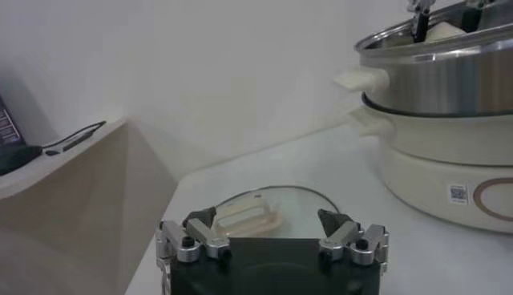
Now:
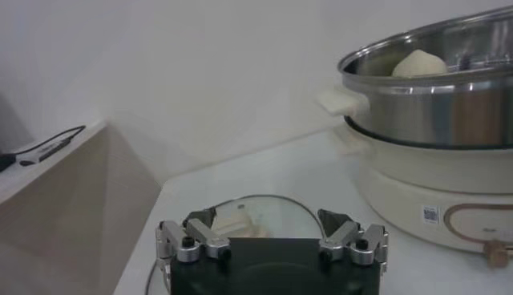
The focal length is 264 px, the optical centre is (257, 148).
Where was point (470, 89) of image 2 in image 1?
[499, 48]
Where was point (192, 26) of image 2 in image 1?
[209, 21]
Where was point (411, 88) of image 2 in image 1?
[434, 54]
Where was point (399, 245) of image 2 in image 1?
[423, 229]
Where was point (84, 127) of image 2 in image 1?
[105, 122]
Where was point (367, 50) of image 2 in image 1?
[385, 34]
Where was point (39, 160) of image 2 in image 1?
[63, 150]
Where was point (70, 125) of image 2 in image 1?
[92, 121]
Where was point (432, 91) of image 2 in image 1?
[457, 55]
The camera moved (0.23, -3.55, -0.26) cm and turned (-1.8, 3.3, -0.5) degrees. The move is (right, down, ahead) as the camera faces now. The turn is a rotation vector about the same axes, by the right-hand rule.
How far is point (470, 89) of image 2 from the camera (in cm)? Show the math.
In image 1: (499, 48)
Lens distortion: small
Corrected for the turn = (499, 48) rotated by (1.8, -3.3, 0.5) degrees = (476, 46)
Shift in y = 46 - 89 = -43 px
Pixels from centre = 46 - 148 = -102 px
Depth = (focal length · move down - pixels from centre · move ahead) / shift = (264 · (-3.55) - (-102) · (-0.26)) / (-43) = (-937.2 - 26.52) / (-43) = -963.72 / (-43) = 22.4 cm
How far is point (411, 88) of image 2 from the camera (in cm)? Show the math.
In image 1: (434, 54)
Lens distortion: small
Corrected for the turn = (434, 54) rotated by (1.8, -3.3, 0.5) degrees = (415, 50)
Shift in y = 50 - 88 = -38 px
Pixels from centre = 50 - 148 = -98 px
Depth = (focal length · move down - pixels from centre · move ahead) / shift = (264 · (-3.55) - (-98) · (-0.26)) / (-38) = (-937.2 - 25.48) / (-38) = -962.68 / (-38) = 25.3 cm
